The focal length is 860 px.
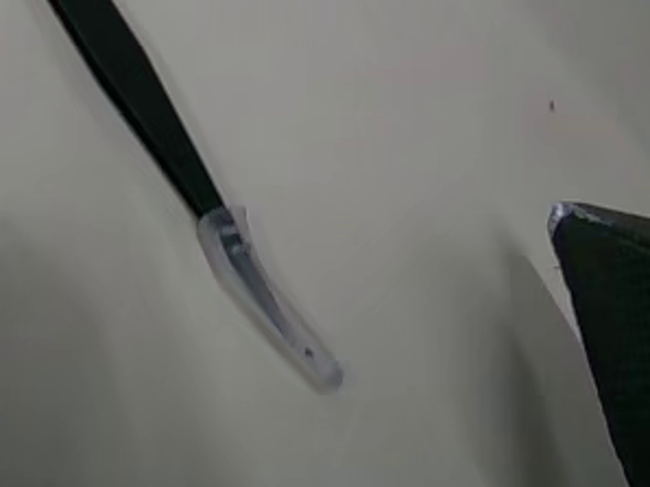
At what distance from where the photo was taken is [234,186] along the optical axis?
0.373 ft

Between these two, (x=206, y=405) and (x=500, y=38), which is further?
(x=500, y=38)

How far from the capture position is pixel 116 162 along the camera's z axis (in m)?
0.112

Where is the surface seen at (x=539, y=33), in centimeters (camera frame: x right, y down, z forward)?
(3.4, -3.4, 14.1)

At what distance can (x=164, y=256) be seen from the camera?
10.7 cm

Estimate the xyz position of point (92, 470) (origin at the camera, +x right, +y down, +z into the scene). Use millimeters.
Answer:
(-25, 25, 94)

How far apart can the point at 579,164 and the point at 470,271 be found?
26 mm

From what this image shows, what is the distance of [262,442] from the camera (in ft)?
0.327

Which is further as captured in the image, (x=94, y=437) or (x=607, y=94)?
(x=607, y=94)

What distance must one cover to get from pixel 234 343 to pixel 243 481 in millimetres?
16

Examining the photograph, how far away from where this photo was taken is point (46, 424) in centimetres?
9.5

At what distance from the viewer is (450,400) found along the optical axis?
10.6 centimetres

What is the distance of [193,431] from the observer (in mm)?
99

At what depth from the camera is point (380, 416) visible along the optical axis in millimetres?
104

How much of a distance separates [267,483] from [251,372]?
0.013m

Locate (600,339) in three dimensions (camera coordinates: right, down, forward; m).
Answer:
(0.028, 0.010, 0.095)

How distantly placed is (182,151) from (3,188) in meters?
0.024

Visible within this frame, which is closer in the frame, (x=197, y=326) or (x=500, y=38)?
(x=197, y=326)

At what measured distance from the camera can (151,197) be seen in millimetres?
111

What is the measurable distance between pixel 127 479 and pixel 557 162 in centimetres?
7.3

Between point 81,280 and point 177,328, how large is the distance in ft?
0.043
